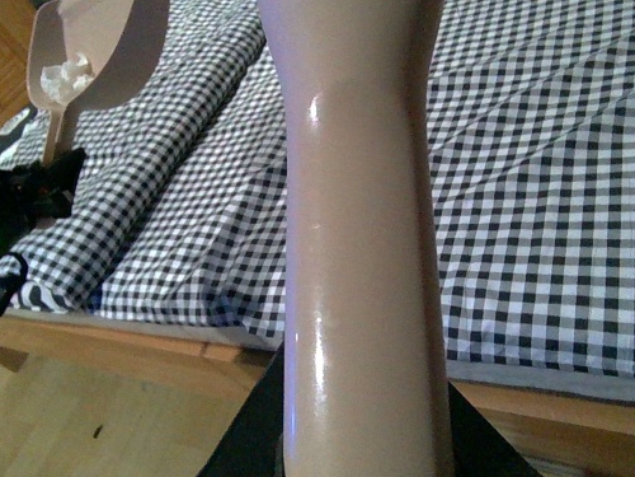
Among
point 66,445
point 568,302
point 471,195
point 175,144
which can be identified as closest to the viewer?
point 568,302

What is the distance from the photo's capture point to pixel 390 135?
0.078 meters

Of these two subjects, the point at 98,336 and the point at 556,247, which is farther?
the point at 98,336

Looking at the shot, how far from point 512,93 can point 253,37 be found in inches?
24.02

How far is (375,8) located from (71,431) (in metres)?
1.488

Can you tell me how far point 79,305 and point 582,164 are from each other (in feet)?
2.220

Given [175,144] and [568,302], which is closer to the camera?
[568,302]

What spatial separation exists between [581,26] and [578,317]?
1.471ft

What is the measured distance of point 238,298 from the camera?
605 mm

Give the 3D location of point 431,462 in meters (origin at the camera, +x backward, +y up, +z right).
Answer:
(-0.066, -0.029, 0.015)

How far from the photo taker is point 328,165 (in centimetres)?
7.8

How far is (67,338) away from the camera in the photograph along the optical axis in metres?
0.937

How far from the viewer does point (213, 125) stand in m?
0.940

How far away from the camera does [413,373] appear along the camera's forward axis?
0.225 feet

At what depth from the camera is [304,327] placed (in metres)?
0.073

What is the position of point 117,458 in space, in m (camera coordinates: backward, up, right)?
(-1.183, -0.525, -0.478)

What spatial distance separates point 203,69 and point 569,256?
29.93 inches

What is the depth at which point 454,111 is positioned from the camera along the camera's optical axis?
672 mm

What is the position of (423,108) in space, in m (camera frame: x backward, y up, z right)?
(-0.085, 0.022, 0.018)

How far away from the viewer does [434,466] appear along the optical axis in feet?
0.219

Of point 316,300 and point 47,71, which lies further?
point 47,71

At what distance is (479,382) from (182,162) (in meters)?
0.623

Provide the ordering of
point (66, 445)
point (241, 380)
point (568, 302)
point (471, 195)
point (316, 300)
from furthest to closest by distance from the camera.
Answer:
point (66, 445)
point (241, 380)
point (471, 195)
point (568, 302)
point (316, 300)
